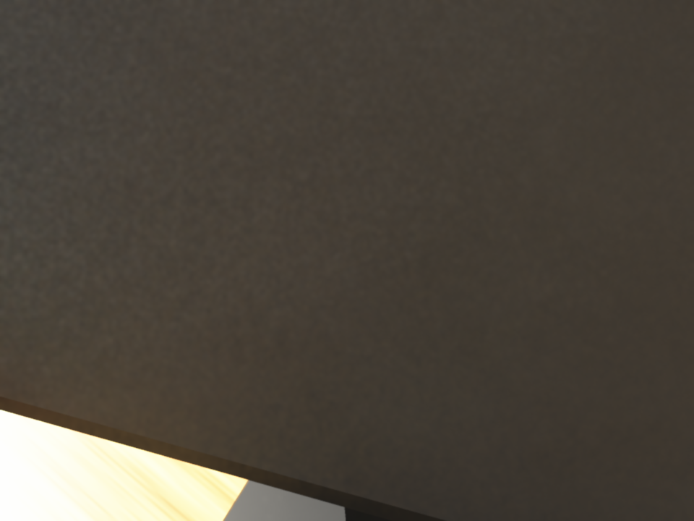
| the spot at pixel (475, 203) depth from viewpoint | 0.578 m |
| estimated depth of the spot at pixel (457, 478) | 0.677 m |
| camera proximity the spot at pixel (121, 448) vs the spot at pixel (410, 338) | the spot at pixel (410, 338) |
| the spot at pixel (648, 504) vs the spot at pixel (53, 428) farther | the spot at pixel (53, 428) |
